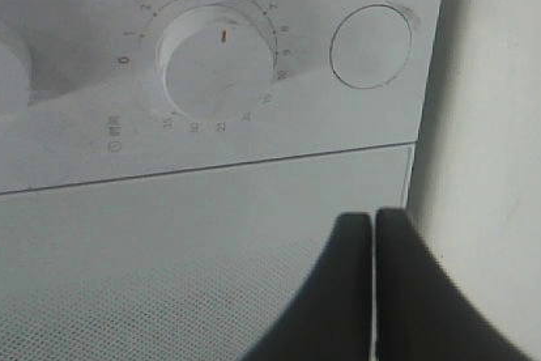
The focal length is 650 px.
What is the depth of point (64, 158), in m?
0.22
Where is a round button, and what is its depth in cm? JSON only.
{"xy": [371, 42], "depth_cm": 25.0}
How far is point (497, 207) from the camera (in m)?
0.25
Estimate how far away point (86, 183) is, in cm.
23.1
